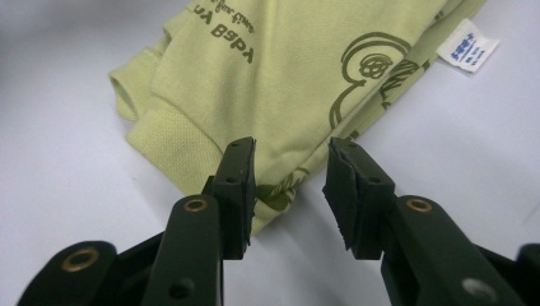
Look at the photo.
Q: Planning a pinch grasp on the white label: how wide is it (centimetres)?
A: ~2.0 cm
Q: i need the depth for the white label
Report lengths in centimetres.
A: ~13.8 cm
